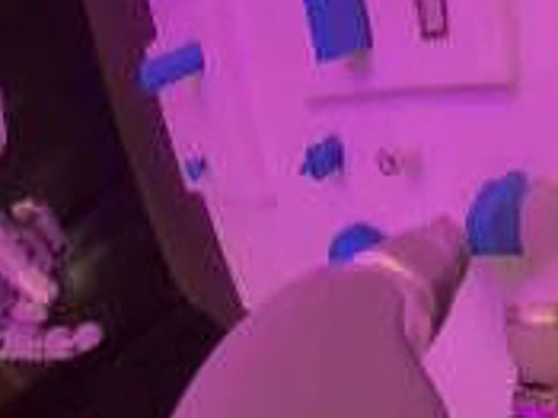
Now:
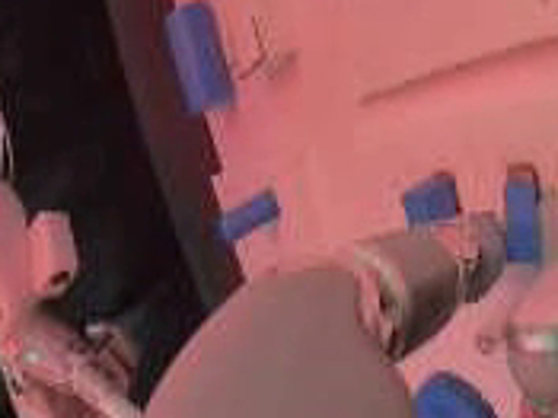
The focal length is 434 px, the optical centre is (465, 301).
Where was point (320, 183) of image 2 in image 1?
[242, 20]
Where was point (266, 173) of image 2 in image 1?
[192, 20]
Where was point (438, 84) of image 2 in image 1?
out of view
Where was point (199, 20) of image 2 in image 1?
out of view
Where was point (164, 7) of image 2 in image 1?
out of view
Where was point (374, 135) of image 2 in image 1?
out of view
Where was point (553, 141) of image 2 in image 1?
out of view
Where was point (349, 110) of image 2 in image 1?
out of view
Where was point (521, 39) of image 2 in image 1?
out of view
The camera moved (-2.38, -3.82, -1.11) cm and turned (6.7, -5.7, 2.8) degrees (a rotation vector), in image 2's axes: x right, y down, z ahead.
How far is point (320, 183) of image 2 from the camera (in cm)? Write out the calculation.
Same point in image 1: (242, 20)
Lens distortion: too large to triangulate
Estimated depth ~ 23.1 cm
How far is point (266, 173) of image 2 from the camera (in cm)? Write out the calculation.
Same point in image 1: (192, 20)
Lens distortion: too large to triangulate
Estimated depth ~ 26.5 cm
